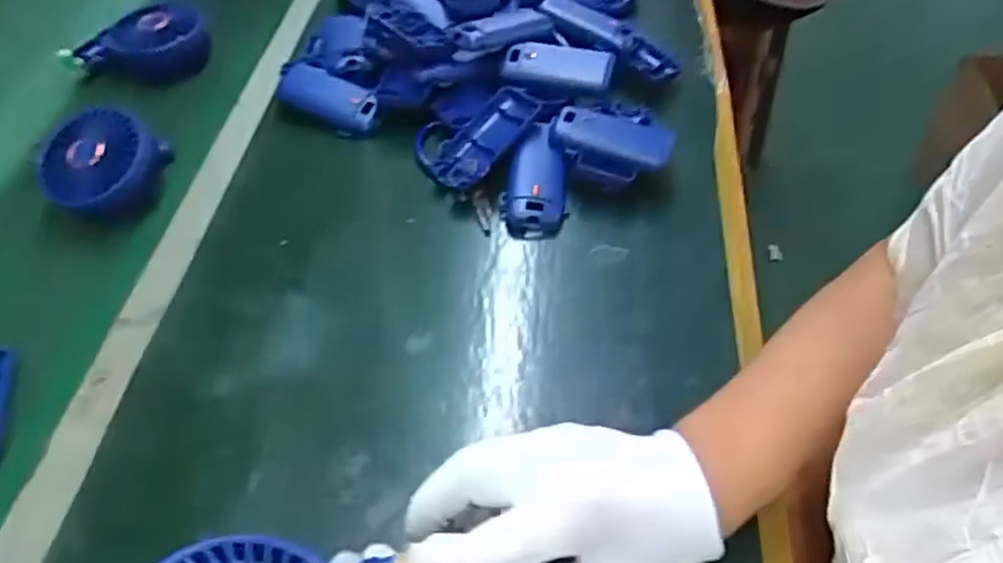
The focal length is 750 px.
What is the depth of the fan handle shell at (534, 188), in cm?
57.5
